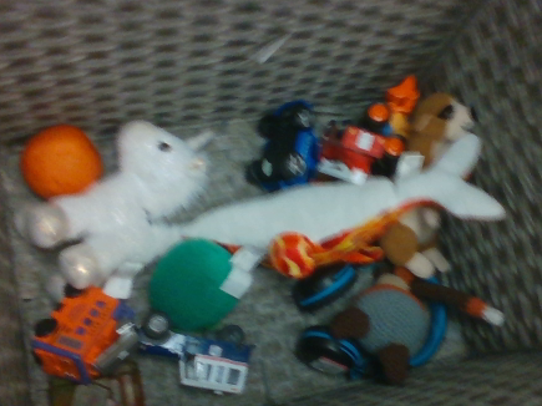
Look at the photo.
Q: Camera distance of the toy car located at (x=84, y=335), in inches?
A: Maybe 32.6 in.
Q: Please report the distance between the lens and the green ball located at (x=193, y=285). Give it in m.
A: It's 0.875 m away.
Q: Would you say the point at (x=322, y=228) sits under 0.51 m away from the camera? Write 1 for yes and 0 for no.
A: 0
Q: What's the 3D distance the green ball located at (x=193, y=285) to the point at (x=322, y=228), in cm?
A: Estimated: 16.3 cm.
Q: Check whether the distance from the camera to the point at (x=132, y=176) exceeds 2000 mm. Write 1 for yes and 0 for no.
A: 0
